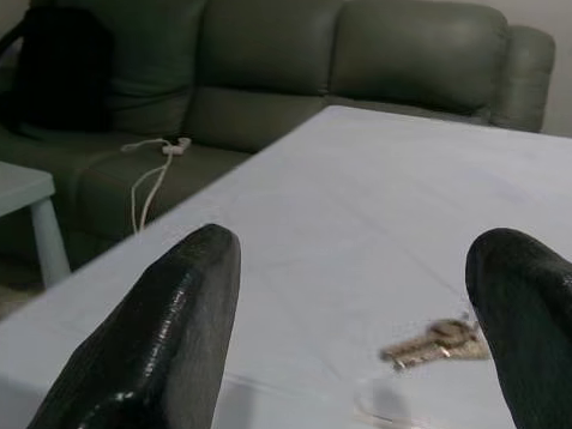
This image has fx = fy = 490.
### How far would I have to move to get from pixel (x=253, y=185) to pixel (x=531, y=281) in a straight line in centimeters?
40 cm

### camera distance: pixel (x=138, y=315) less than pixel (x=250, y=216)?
Yep

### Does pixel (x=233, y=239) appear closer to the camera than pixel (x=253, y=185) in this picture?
Yep

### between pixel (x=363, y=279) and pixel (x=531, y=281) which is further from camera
Pixel (x=363, y=279)

